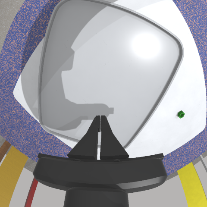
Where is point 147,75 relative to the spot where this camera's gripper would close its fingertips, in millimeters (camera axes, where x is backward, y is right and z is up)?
(-2, 77, 68)

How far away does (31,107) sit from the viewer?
0.20 meters

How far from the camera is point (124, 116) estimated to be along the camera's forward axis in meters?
0.20

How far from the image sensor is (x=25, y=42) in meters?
0.13

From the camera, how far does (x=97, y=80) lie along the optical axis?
0.527 ft

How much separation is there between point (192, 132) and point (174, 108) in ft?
0.55

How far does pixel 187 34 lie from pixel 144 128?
8.72 inches

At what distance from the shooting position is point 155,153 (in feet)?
0.90

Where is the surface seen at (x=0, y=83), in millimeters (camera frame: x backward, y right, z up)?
(-166, -278, 53)

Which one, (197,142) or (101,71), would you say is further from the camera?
(197,142)

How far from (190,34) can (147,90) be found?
146 mm

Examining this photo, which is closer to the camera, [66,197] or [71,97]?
[66,197]

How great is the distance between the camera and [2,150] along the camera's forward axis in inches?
40.55

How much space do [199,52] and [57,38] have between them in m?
0.27

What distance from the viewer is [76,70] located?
152 millimetres

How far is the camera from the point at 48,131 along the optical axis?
0.716 feet

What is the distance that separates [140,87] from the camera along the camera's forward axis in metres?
0.16

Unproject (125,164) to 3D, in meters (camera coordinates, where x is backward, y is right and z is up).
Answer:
(-0.069, 0.017, -0.048)

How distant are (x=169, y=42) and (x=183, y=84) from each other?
0.09m

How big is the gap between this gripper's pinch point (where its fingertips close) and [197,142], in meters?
0.43

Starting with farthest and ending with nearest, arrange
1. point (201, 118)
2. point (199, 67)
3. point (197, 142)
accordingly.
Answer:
point (197, 142)
point (201, 118)
point (199, 67)

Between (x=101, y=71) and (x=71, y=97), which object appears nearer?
(x=101, y=71)

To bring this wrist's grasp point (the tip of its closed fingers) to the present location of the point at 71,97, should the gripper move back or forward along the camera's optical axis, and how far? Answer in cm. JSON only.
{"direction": "forward", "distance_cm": 2.7}

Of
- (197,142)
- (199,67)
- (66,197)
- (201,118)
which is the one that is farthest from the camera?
(197,142)

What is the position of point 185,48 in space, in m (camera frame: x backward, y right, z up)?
(-0.122, 0.149, 0.100)

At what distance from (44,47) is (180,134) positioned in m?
0.39

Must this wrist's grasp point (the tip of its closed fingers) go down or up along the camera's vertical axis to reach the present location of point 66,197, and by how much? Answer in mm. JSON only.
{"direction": "down", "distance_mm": 44}
